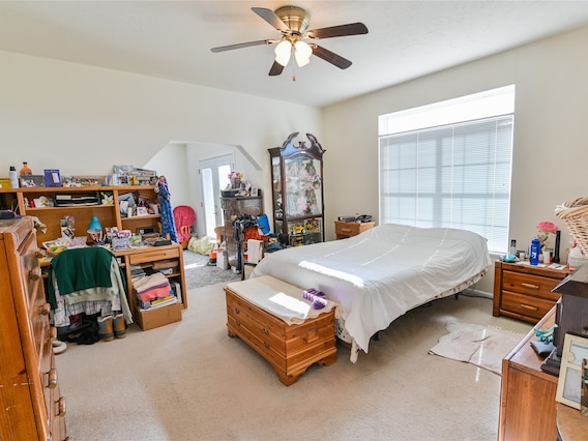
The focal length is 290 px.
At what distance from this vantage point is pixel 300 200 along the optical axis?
15.8 feet

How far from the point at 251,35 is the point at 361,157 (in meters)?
2.64

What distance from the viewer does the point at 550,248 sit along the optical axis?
2914 mm

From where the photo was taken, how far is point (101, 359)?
2569 mm

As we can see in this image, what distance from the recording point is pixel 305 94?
4410mm

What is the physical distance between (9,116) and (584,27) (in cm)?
551

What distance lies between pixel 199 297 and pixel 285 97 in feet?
10.5

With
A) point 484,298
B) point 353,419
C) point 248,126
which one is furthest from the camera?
point 248,126

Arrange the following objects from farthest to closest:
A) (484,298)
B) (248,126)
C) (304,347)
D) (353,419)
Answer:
(248,126), (484,298), (304,347), (353,419)

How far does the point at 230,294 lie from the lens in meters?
2.71

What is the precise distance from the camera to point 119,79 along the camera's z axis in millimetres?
3458

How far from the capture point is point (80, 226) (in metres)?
3.38

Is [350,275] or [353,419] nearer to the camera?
[353,419]

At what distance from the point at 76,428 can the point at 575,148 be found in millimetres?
4606

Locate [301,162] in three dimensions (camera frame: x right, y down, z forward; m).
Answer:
(0.14, -0.95, 4.75)

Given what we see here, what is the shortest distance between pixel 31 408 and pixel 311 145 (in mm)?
4375

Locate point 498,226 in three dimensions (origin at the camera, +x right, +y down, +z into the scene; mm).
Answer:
(2437, 68, 3369)

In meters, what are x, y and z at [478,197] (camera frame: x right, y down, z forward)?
(2.28, -0.29, 3.49)

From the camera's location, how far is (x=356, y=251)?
131 inches

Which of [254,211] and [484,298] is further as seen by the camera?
[254,211]

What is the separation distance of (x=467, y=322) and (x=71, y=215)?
4336 millimetres

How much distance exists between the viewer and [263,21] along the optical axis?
241 centimetres

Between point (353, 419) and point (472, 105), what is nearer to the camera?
point (353, 419)
